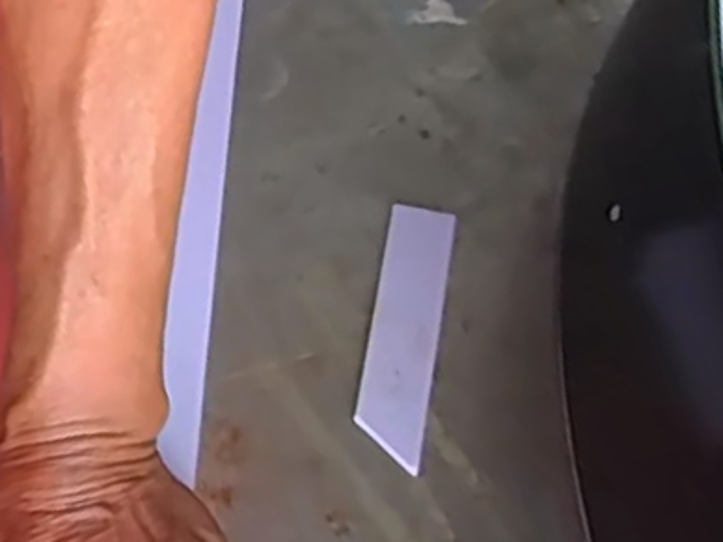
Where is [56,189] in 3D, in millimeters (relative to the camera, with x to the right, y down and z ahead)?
(-95, -25, 325)

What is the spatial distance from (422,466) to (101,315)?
14.2cm

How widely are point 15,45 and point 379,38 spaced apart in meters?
0.24

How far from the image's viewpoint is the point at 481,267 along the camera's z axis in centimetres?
46.3

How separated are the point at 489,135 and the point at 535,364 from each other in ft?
0.38

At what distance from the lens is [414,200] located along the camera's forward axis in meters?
0.48

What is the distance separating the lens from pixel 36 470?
33.7cm

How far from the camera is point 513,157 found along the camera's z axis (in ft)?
1.62

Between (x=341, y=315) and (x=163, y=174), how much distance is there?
124 millimetres

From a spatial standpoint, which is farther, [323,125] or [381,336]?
[323,125]

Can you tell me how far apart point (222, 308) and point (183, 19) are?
14.0 centimetres

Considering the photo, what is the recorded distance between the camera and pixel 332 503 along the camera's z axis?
1.326 feet

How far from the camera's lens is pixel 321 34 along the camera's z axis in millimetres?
521

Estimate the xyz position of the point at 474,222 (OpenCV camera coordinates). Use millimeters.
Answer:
(46, -21, 477)

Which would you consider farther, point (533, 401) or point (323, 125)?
point (323, 125)

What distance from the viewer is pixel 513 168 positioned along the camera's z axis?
1.608ft

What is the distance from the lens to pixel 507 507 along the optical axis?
411 millimetres

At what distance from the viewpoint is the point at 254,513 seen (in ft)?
1.30

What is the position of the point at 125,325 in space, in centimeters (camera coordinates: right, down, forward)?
(-7.7, 1.8, 34.4)
